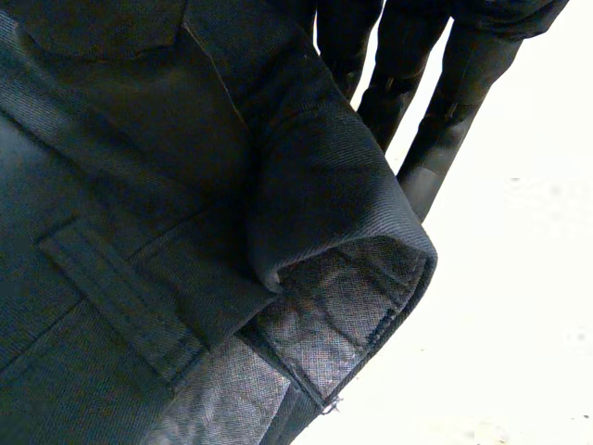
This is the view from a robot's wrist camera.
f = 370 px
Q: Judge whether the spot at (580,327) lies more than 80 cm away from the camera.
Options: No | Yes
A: No
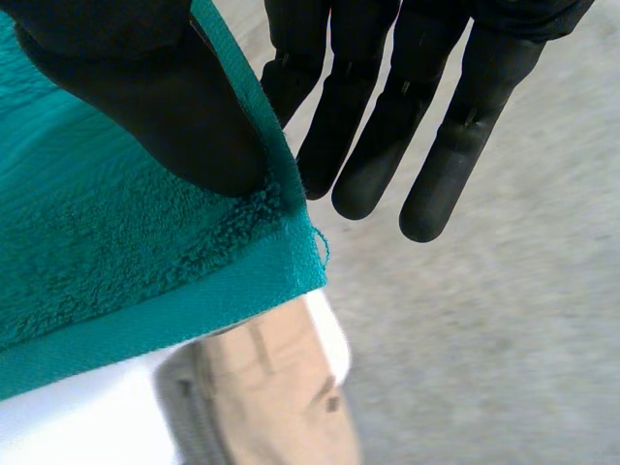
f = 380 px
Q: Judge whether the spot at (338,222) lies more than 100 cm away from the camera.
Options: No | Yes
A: No
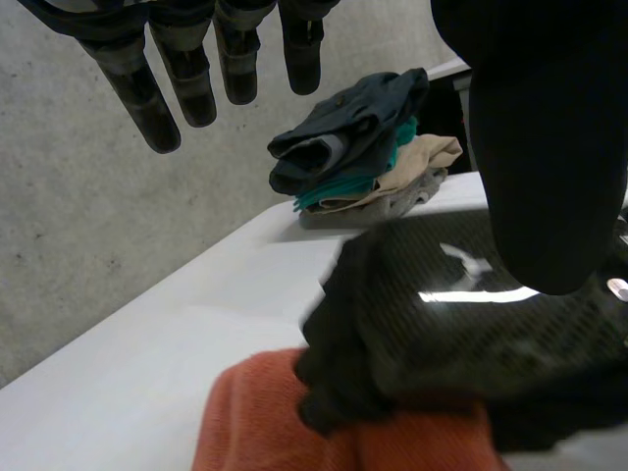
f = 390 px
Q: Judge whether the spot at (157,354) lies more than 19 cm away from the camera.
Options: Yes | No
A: Yes
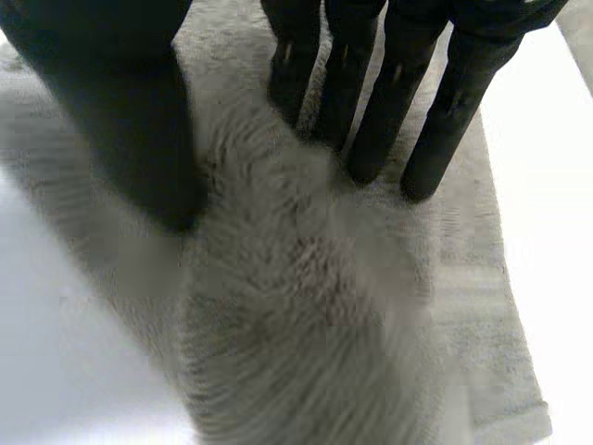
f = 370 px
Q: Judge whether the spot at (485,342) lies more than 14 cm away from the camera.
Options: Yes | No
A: Yes
